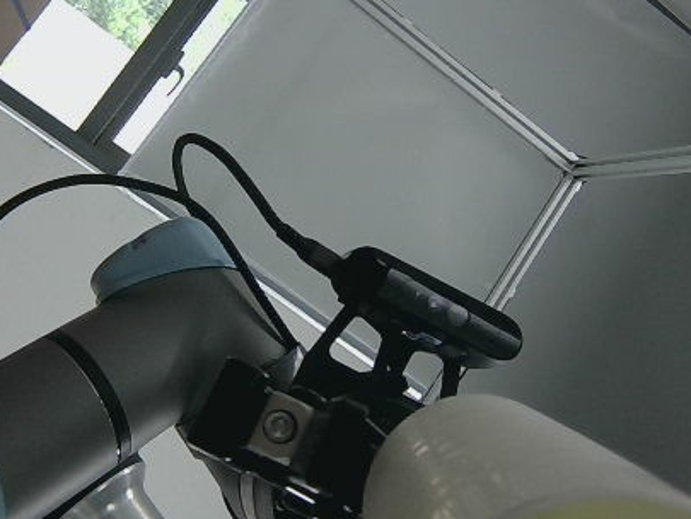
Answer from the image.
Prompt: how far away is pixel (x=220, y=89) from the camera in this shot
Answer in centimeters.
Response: approx. 253.7 centimeters

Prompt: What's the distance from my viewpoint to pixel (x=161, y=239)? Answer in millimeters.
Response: approx. 485 millimeters

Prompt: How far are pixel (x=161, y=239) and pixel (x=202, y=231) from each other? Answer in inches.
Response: approx. 1.1 inches

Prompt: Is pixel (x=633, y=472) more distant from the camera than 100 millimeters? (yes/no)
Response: yes

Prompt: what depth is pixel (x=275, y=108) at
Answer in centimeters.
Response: approx. 258.6 centimeters

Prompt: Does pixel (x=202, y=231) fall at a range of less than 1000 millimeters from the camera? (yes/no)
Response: yes

